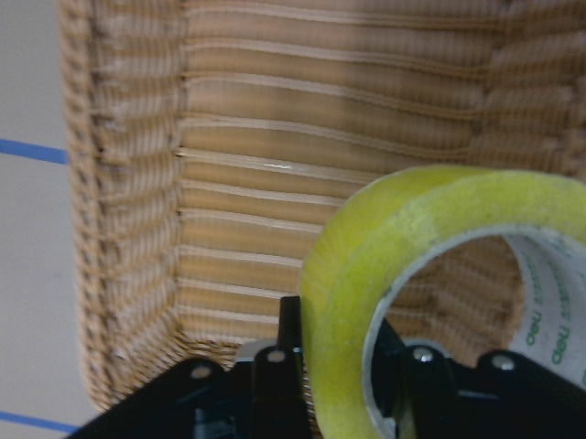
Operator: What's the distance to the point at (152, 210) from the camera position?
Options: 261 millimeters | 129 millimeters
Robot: 261 millimeters
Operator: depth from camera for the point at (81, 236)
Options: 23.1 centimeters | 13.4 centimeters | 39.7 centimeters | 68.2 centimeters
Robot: 23.1 centimeters
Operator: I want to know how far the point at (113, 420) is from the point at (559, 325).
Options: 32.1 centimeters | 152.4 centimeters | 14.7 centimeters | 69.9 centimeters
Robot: 14.7 centimeters
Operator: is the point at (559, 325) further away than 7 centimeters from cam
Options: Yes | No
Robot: Yes
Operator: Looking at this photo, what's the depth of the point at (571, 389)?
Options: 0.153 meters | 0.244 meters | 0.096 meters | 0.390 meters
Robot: 0.096 meters
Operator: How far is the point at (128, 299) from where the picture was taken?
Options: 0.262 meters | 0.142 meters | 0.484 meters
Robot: 0.262 meters
